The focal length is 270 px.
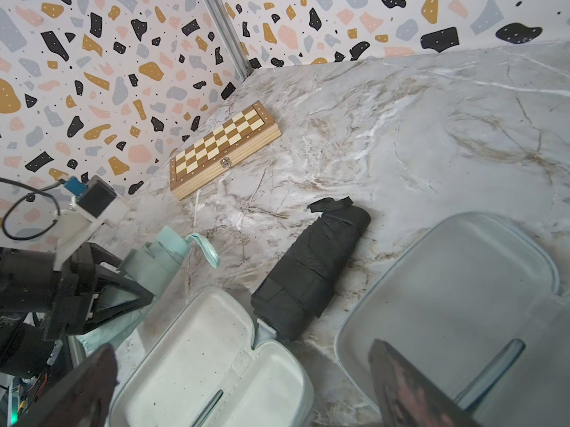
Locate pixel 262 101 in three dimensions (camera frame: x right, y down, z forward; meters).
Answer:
(-0.059, -0.254, 0.641)

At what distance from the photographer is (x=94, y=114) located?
1.921 ft

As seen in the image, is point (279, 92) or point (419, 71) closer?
point (419, 71)

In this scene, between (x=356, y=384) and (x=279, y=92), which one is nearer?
(x=356, y=384)

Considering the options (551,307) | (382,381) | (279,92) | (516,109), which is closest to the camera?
(382,381)

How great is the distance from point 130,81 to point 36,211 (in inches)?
14.70

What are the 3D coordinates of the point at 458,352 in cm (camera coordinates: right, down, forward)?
(13.4, 10.2, 24.0)

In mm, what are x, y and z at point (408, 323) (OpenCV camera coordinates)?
(107, 91, 263)

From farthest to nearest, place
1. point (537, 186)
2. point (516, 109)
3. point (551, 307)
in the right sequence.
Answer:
1. point (516, 109)
2. point (537, 186)
3. point (551, 307)

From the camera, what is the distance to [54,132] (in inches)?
21.23

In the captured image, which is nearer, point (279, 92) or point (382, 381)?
point (382, 381)

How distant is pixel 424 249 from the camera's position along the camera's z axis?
0.258 m

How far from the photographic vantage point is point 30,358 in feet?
1.137

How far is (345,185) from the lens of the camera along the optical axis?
0.384 m

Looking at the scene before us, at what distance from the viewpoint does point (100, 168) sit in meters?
0.626

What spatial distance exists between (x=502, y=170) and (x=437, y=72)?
0.692 feet

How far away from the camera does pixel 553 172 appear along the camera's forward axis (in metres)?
0.301

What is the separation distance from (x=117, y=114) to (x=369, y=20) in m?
0.604

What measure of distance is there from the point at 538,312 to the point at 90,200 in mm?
395

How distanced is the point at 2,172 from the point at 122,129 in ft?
0.883

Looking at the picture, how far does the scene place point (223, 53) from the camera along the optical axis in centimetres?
77.7

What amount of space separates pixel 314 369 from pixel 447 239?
0.164 m

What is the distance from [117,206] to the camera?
0.261m
